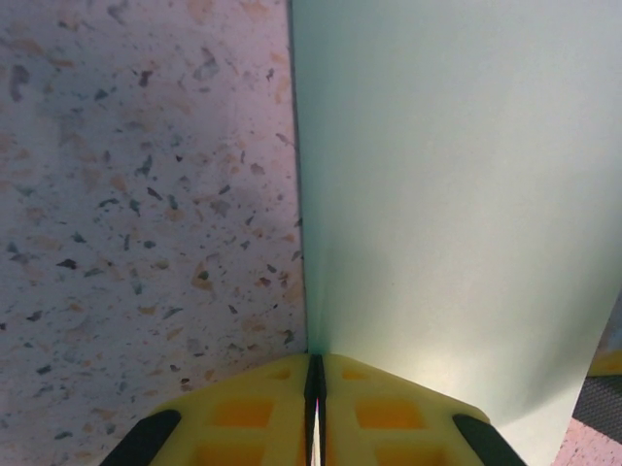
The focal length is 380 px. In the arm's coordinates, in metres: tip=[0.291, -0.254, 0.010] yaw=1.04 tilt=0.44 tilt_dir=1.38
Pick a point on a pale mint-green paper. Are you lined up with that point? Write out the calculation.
Pale mint-green paper: at (461, 121)
Spot straight below the gripper: (315, 370)
Error right in the picture: about 0.036 m
Error up in the picture: about 0.059 m
Picture right, in the arm's axes = (cos(yaw), sin(yaw)) = (cos(1.04), sin(1.04)) = (0.506, 0.862)
Picture up, in the arm's axes = (-sin(yaw), cos(yaw)) = (-0.862, 0.506)
Move = error right * picture right + error up * picture up = 0.036 * (0.506, 0.862) + 0.059 * (-0.862, 0.506) = (-0.033, 0.061) m
Target = tip + move = (0.291, -0.254) + (-0.033, 0.061) = (0.258, -0.193) m
Length of the move = sqrt((-0.033)^2 + 0.061^2) = 0.069 m
Lined up (within 0.02 m)? 0.069 >= 0.02, so no
